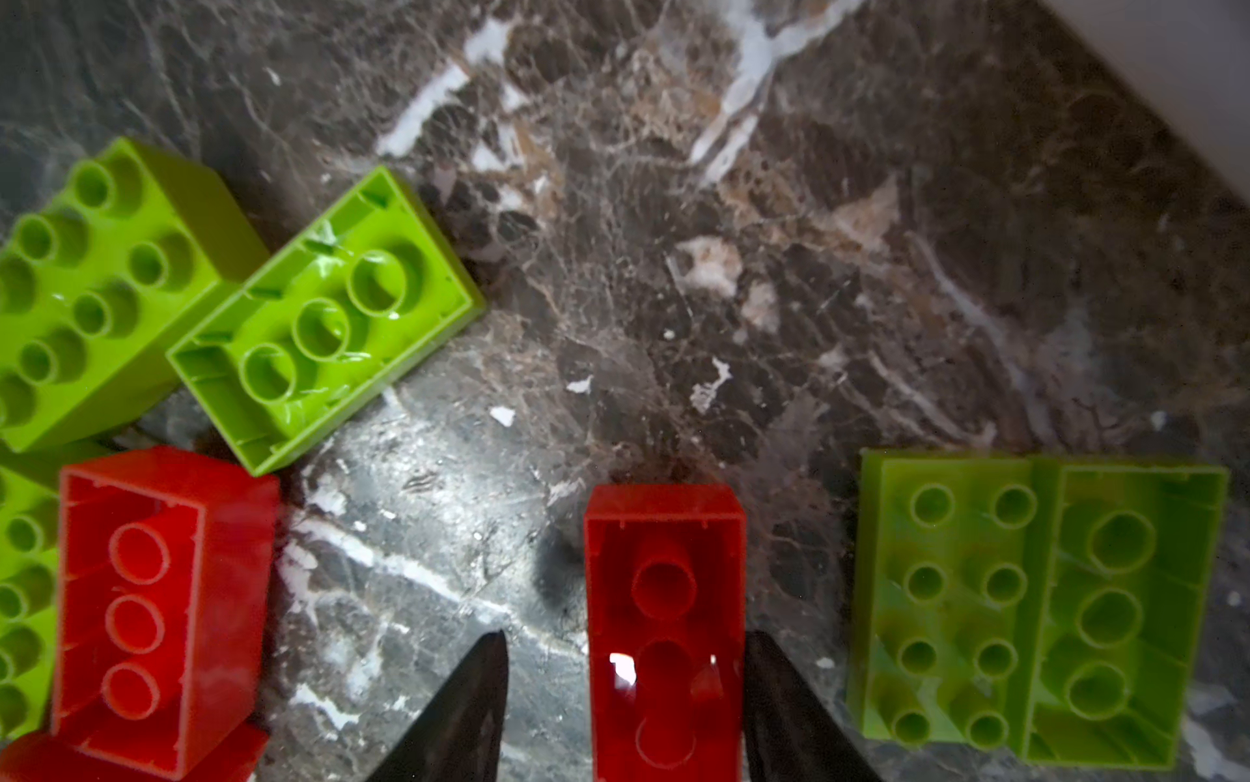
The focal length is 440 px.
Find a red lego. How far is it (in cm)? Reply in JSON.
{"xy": [666, 535], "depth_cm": 8.7}
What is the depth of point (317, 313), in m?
0.098
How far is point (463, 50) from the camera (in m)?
0.097
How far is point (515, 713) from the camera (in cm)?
11.9
